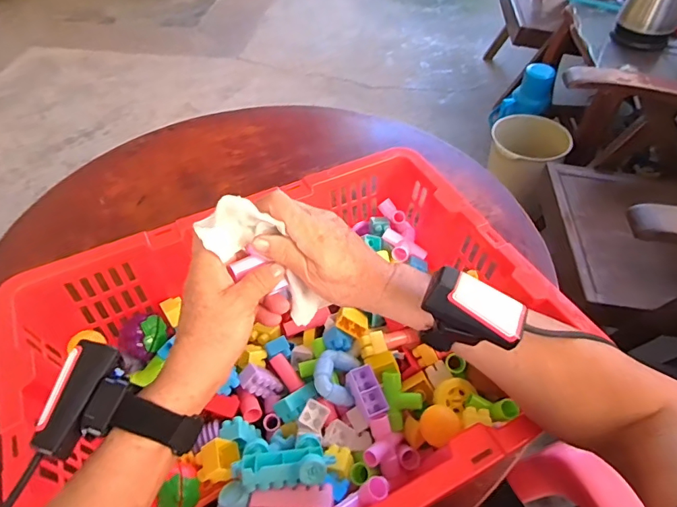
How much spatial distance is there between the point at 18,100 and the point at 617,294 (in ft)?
6.948

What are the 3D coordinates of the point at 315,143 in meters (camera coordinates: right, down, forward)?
(-0.042, -0.204, 0.863)

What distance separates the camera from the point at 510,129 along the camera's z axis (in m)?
1.351

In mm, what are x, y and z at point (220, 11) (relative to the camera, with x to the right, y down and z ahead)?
(-559, -1152, 2208)

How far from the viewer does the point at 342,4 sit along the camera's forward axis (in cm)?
233.6

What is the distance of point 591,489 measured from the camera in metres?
0.438

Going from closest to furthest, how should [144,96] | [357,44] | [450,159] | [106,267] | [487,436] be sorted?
[487,436] < [106,267] < [450,159] < [144,96] < [357,44]

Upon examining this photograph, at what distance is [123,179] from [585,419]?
2.455ft

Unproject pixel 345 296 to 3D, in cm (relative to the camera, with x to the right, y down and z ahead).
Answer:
(0.6, 3.4, 36.6)

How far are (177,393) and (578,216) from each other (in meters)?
0.993

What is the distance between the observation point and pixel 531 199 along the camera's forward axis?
1.176 metres

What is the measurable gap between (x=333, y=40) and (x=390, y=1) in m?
0.460

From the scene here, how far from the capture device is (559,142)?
1.309 metres

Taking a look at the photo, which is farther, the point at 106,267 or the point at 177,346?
the point at 106,267

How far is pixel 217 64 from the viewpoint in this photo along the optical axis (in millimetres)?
1987

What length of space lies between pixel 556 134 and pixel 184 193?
3.450 feet

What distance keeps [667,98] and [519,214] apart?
54.1 cm

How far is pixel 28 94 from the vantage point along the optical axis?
6.021ft

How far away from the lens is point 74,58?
1.989 m

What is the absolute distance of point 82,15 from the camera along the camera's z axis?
2.213m

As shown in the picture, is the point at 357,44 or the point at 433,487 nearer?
the point at 433,487

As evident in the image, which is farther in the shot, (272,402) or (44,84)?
(44,84)

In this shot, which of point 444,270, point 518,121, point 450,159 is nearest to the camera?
point 444,270
